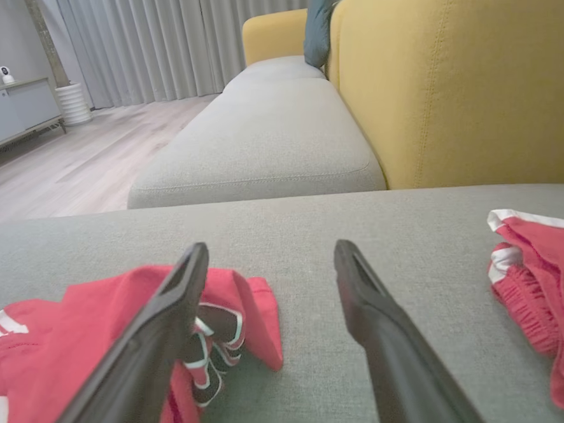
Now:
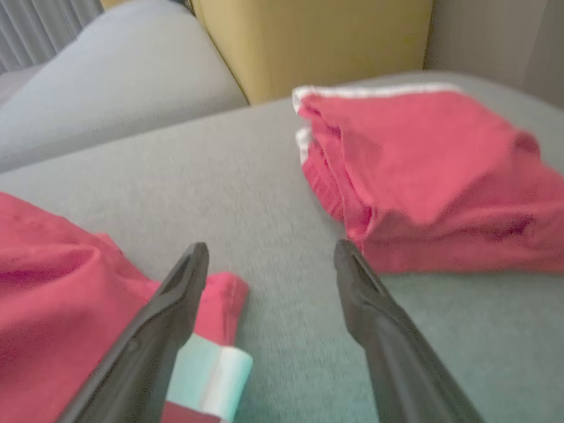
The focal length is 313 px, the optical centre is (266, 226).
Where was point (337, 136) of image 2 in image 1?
[554, 273]
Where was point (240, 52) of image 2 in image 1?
[391, 134]
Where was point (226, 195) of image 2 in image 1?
[406, 288]
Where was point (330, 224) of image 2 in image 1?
[521, 349]
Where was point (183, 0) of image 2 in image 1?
[320, 65]
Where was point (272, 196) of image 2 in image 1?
[454, 301]
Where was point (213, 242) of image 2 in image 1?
hidden
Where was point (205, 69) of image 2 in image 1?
[349, 140]
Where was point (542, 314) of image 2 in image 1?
out of view
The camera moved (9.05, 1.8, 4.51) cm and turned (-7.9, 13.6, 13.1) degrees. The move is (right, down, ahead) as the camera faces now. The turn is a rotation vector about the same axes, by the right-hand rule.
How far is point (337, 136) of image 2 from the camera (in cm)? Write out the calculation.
In image 1: (554, 273)
Lens distortion: too large to triangulate
Estimated depth: about 19.2 cm
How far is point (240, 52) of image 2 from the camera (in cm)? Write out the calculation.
In image 1: (391, 134)
Lens distortion: small
Without the rotation = (391, 134) rotated by (7.9, -13.6, -13.1) degrees = (288, 74)
Parallax in x = 288 - 240 = 48 px
Pixels from centre = 288 - 266 = 22 px
Depth = (focal length * move right - pixels from centre * move ahead) / parallax = (313 * 9.05 - 22 * 4.51) / 48 = (2832.65 - 99.22) / 48 = 2733.43 / 48 = 56.9 cm
